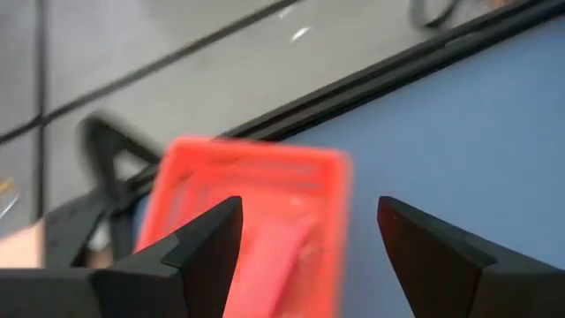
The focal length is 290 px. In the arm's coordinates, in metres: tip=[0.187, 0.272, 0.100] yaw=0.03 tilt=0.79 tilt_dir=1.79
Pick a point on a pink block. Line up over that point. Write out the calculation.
Pink block: pixel (278, 252)
Going straight down, the gripper lands at: (323, 238)
Gap right in the picture ≈ -0.028 m
Gap up in the picture ≈ -0.006 m
Picture right, in the arm's axes = (cos(yaw), sin(yaw)) = (cos(0.03), sin(0.03)) = (1.000, 0.030)
Picture up, in the arm's axes = (-sin(yaw), cos(yaw)) = (-0.030, 1.000)
Move = gap right × picture right + gap up × picture up = -0.028 × (1.000, 0.030) + (-0.006) × (-0.030, 1.000) = (-0.028, -0.007) m
New position = tip + move = (0.187, 0.272) + (-0.028, -0.007) = (0.159, 0.265) m
Distance to move = √((-0.028)² + (-0.007)²) = 0.029 m
Lined up before moving (within 0.02 m)? 0.029 ≥ 0.02, so no
